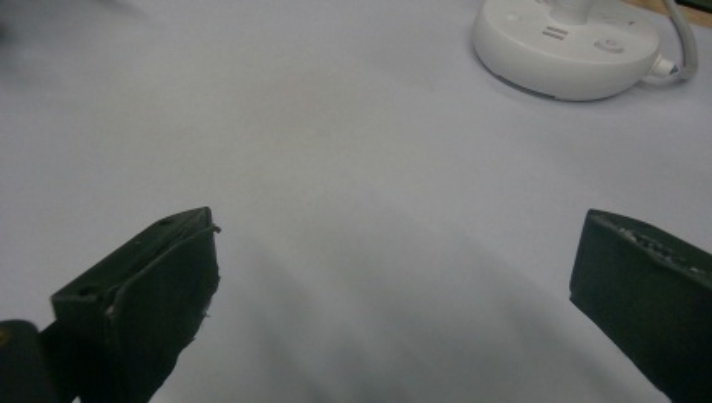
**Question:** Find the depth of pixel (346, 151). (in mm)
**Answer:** Its depth is about 204 mm.

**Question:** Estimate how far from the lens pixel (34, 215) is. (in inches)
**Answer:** Close to 6.7 in.

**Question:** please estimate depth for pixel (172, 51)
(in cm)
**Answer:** Maybe 26.4 cm.

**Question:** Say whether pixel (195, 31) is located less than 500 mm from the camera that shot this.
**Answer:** Yes.

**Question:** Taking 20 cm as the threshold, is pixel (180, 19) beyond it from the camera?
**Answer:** Yes.

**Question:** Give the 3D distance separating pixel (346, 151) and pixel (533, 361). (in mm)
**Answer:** Looks like 132 mm.

